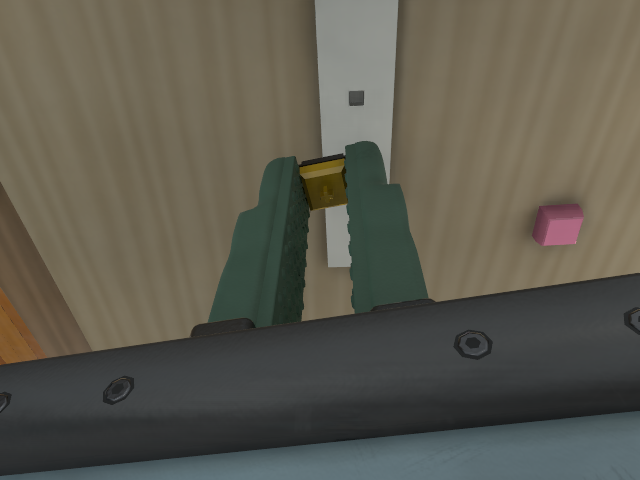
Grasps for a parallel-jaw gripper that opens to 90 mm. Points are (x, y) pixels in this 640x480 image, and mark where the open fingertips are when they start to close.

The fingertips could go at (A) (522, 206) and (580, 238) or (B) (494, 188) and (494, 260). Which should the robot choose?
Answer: A

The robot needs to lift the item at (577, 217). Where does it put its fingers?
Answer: [[513, 223], [597, 220]]

